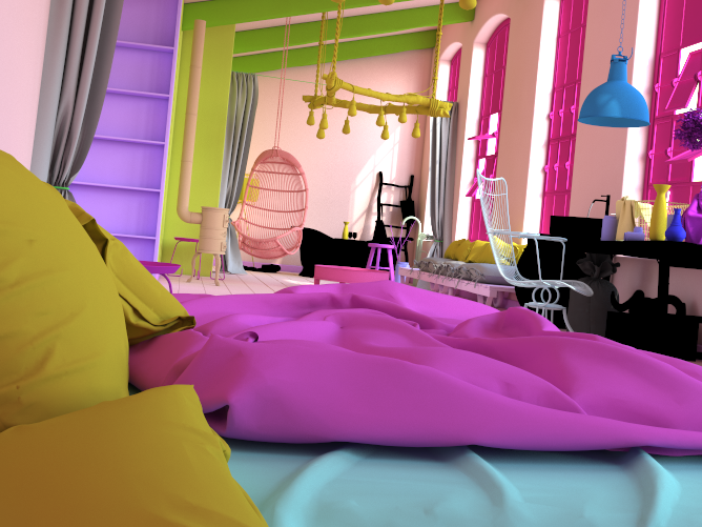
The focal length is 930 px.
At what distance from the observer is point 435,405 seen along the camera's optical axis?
72.2 inches

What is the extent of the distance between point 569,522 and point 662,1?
24.4 ft

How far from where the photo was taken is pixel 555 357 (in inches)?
85.3

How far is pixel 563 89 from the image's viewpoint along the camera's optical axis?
10167mm

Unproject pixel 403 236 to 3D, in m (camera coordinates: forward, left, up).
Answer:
(15.19, -0.85, 0.45)

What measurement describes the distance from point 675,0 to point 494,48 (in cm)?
486

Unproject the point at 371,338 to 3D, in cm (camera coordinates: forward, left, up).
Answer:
(238, -5, -19)

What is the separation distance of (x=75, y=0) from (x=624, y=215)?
4.39 metres

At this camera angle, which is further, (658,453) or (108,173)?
(108,173)

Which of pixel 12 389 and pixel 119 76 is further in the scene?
pixel 119 76

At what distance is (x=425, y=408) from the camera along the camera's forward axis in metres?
1.83

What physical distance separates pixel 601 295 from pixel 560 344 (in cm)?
550

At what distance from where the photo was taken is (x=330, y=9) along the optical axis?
10.7m

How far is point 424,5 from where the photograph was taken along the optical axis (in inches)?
503

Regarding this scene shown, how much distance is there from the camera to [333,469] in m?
1.69

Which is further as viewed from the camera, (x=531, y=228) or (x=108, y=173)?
(x=531, y=228)

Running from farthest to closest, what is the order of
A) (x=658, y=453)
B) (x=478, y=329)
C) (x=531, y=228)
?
(x=531, y=228) → (x=478, y=329) → (x=658, y=453)

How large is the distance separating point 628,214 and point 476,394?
553 centimetres

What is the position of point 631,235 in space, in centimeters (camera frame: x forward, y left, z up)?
(678, -203, 21)

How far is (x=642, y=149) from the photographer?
8192 millimetres

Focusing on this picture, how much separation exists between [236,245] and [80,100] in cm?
822

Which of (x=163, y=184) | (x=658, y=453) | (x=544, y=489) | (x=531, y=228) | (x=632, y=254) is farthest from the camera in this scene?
(x=531, y=228)

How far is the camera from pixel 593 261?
7636 millimetres
